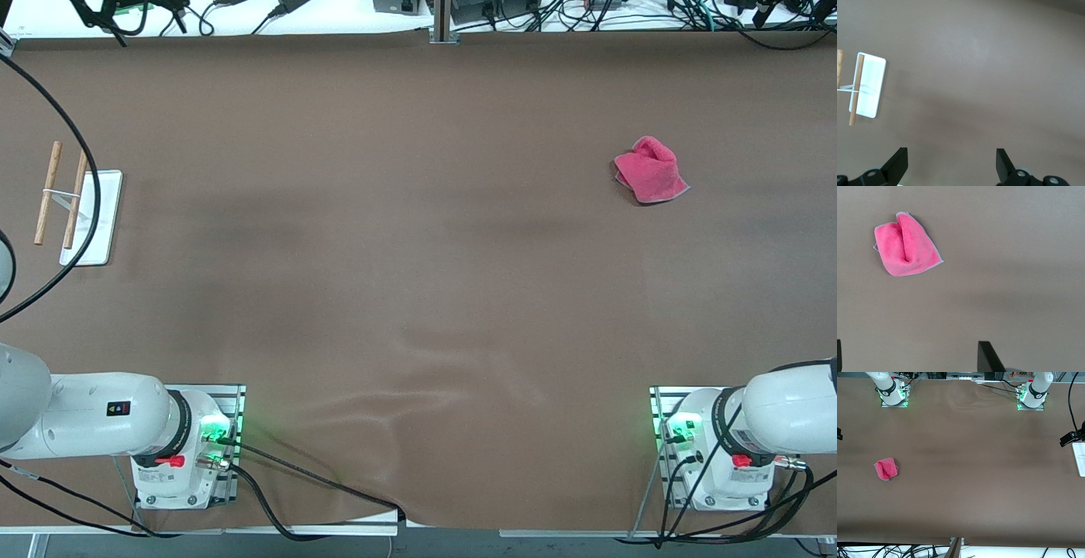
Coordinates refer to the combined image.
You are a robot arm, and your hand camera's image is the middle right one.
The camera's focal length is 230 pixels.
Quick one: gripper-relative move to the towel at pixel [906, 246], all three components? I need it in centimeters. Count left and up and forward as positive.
3.1, 5.3, 35.7
